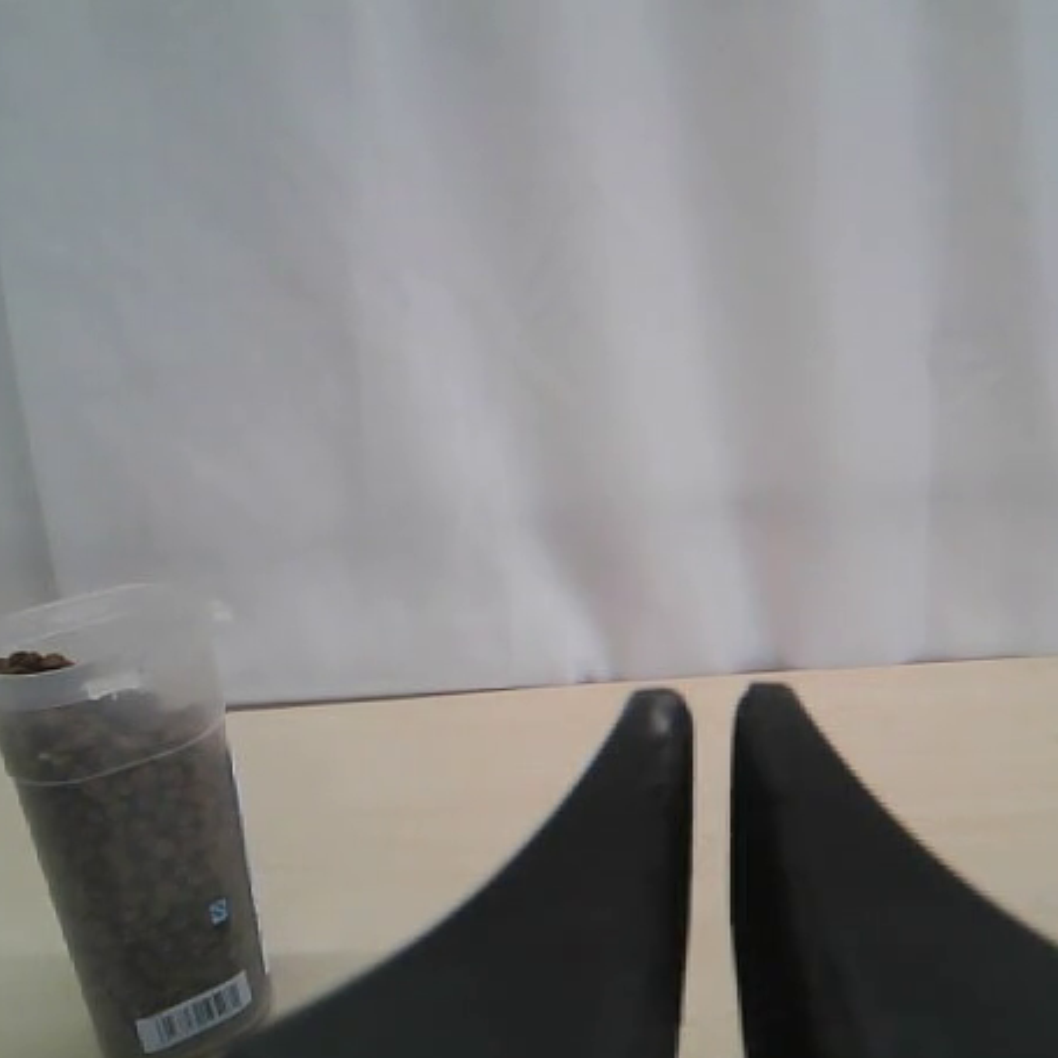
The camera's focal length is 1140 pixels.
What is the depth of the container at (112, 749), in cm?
42.6
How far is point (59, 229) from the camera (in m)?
0.631
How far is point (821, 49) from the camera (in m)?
0.611
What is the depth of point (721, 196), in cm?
63.5
